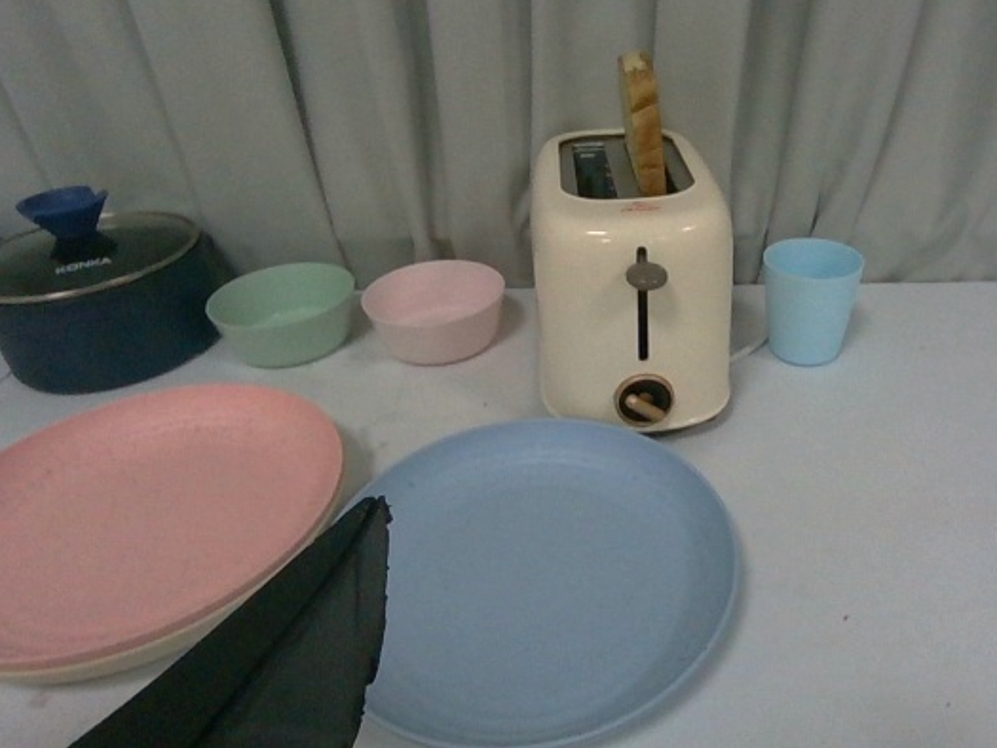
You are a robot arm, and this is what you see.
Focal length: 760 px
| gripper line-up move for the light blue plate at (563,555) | Left 33 millimeters, then down 257 millimeters. |
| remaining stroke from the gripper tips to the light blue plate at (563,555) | 234 millimeters. |
